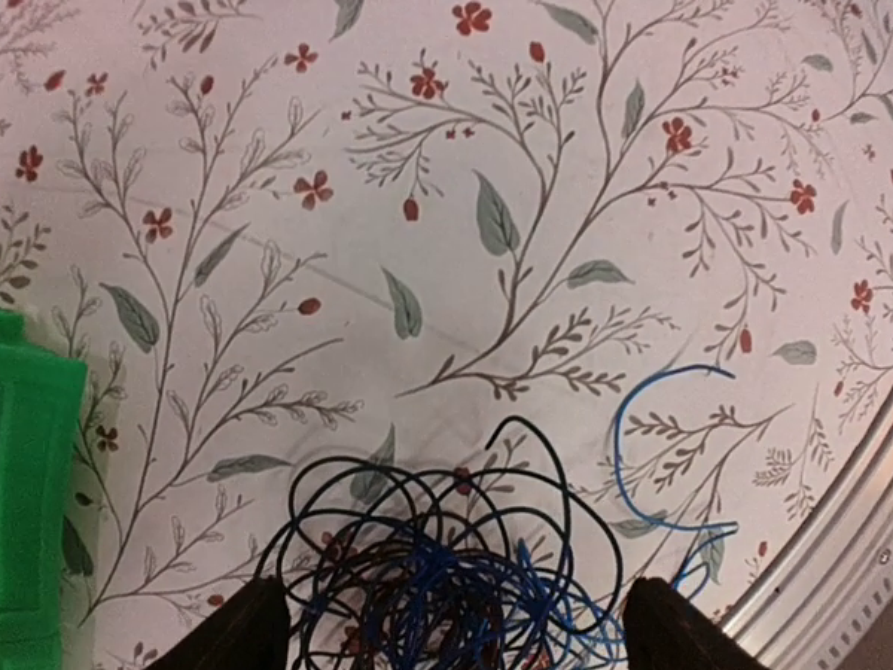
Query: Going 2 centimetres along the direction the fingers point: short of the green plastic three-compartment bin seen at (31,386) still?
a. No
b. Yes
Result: b
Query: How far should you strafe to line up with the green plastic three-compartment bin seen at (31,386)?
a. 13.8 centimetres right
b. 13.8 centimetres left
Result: b
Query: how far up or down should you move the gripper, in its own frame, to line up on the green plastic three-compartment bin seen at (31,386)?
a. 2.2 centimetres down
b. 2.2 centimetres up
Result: b
